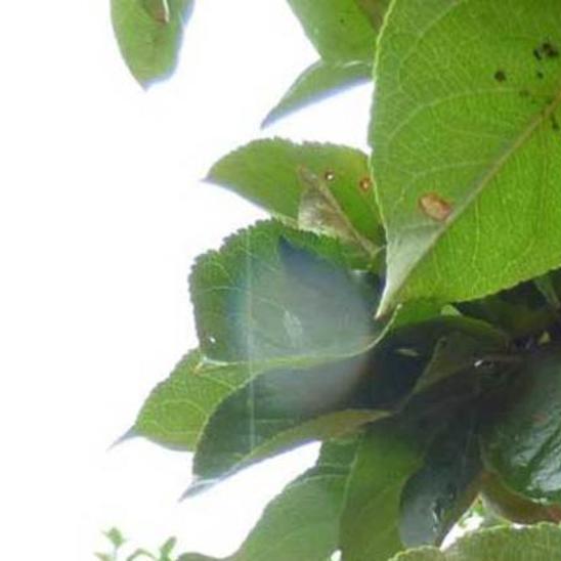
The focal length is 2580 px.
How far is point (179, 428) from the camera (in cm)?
86.8
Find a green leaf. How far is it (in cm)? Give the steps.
Pixel: (302, 410)
Endpoints: (195, 454), (423, 359)
Size in the image = √((423 - 195)² + (454 - 359)²) = 247 px
Physical size ≈ 7.8 cm
Distance = focal length · physical size / size in the image = 2580 · 7.8 / 247 = 81.5 cm
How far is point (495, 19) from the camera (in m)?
0.653
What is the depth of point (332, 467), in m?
0.880
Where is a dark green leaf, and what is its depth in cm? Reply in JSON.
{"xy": [546, 421], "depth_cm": 80.2}
